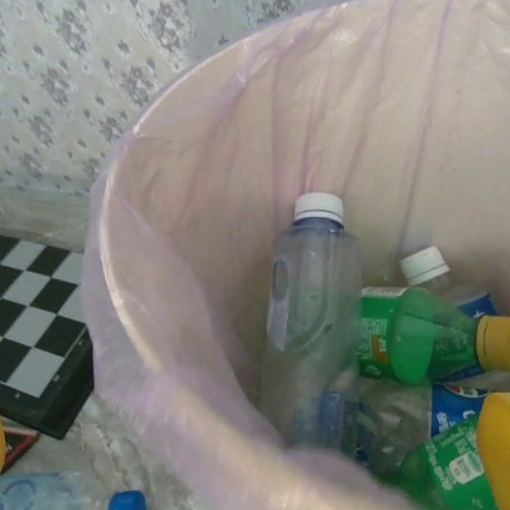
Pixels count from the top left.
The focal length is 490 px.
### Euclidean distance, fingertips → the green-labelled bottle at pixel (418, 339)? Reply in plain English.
221 mm.

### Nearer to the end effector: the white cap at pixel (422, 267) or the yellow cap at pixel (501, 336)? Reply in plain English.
Go with the yellow cap.

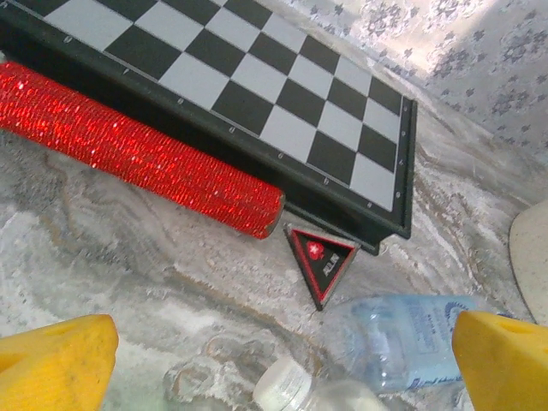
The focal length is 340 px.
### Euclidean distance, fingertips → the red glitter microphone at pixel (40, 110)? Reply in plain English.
188 mm.

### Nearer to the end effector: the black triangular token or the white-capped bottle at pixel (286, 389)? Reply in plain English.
Go with the white-capped bottle.

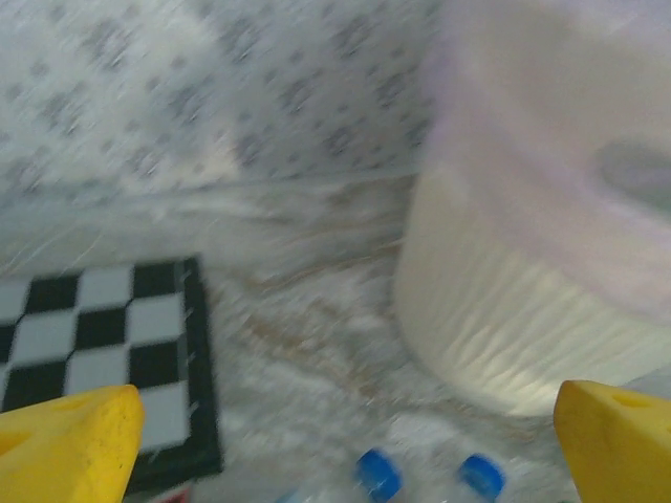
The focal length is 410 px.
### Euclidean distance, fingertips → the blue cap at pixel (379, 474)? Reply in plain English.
217 mm.

